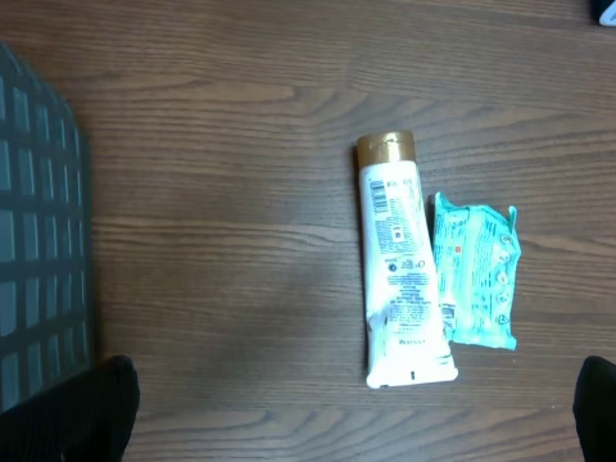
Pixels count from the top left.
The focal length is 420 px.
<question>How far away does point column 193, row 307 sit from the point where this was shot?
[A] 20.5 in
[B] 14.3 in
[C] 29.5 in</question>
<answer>[B]</answer>
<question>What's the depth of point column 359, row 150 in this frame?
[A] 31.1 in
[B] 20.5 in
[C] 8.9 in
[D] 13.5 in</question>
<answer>[D]</answer>
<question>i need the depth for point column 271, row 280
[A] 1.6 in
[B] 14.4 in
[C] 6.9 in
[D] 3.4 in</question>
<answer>[B]</answer>
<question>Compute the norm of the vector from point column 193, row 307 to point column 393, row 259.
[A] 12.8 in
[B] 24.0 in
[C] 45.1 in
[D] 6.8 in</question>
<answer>[D]</answer>
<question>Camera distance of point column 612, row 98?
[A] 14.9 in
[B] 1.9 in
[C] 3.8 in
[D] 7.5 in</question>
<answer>[A]</answer>
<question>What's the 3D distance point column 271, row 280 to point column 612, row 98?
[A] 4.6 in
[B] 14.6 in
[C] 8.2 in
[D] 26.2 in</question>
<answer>[B]</answer>
